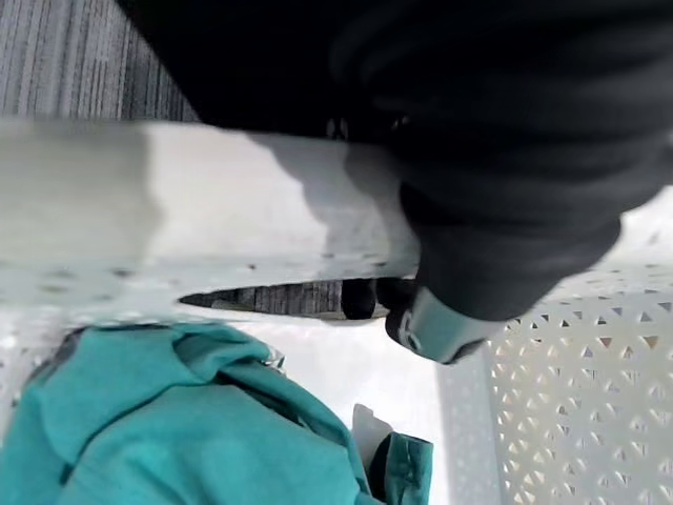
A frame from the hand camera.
Query: As seen in the photo, which lies farther from the camera: pixel 432,336 or pixel 271,234?
Result: pixel 432,336
Query: Is pixel 89,62 set back farther from the camera than pixel 98,376?
Result: yes
Query: How far would I have to move to get from pixel 271,234 to pixel 82,294 in a straight line, in cm?
Result: 5.8 centimeters
Query: If I drew a straight line from pixel 635,246 to pixel 432,336, how long would it be, in cm?
Result: 4.8 centimeters
Query: Report the depth value at pixel 82,294. Give it in cm.
Result: 8.0 centimeters
Query: What's the camera depth reading for pixel 419,472, in cm?
Result: 20.6 centimeters
Query: how far away is pixel 635,246 from the camera in this shot
Give it in cm.
Result: 6.9 centimeters
